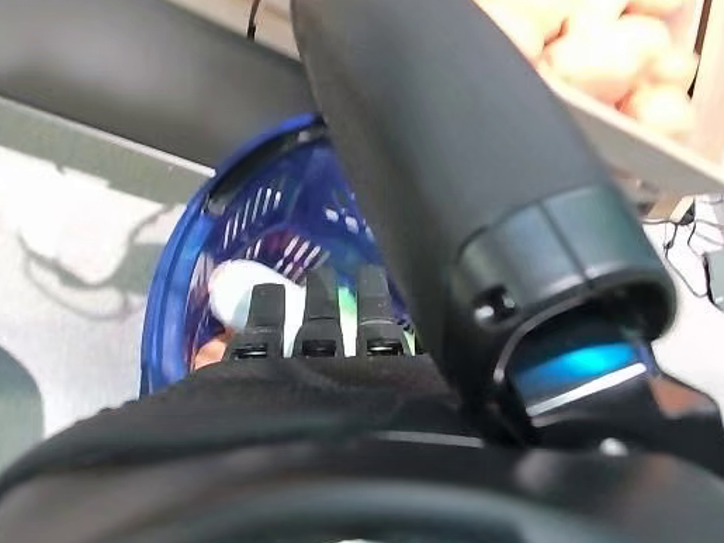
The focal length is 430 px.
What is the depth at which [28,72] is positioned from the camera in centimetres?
49.9

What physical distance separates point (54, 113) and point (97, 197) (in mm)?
144

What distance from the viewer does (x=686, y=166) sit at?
35.3 cm

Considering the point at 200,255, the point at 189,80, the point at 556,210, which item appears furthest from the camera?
the point at 189,80

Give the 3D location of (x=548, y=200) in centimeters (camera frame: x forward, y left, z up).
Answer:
(4.9, -2.2, 0.8)

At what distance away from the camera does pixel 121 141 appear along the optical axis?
617 mm

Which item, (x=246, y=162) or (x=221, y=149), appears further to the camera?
(x=221, y=149)

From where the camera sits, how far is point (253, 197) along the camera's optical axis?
367 millimetres

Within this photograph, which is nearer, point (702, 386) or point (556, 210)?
point (556, 210)

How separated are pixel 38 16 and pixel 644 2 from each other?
585 mm

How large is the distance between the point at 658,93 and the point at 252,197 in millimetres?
357

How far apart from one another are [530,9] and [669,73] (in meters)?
0.179

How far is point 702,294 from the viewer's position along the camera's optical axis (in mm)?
1085

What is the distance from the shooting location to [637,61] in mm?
321

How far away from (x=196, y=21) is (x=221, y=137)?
0.205 m

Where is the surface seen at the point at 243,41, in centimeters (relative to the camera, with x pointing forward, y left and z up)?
(37.1, 10.6, 20.8)

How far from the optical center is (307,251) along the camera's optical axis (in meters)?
0.522

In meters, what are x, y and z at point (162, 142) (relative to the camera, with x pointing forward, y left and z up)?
(0.610, 0.291, 0.189)

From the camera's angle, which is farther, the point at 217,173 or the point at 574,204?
the point at 217,173

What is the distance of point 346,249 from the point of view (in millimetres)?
516

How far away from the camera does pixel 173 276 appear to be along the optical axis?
28.7cm

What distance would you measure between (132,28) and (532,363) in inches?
18.67

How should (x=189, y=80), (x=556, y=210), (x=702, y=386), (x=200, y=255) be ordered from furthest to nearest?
(x=702, y=386) > (x=189, y=80) > (x=200, y=255) > (x=556, y=210)
